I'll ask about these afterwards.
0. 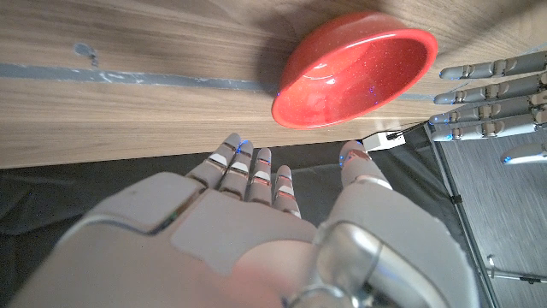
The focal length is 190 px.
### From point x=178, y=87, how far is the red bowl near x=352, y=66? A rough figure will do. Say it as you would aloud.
twenty-two centimetres

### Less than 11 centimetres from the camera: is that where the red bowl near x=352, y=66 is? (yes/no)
no

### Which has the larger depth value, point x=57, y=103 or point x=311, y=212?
point x=311, y=212

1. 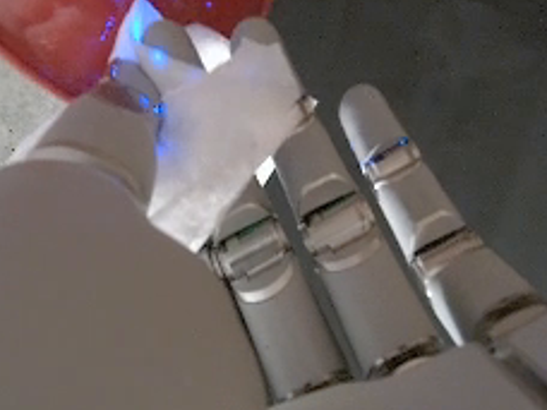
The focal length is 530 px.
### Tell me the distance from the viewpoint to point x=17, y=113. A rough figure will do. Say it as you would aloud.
seventy-seven centimetres

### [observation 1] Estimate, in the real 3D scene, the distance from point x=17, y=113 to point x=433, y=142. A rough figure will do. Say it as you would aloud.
fifty-eight centimetres

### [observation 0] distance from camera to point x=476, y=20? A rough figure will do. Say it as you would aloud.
twenty-three centimetres

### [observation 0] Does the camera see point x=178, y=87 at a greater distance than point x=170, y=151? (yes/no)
no

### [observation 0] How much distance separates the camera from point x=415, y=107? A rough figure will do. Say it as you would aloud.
forty-nine centimetres

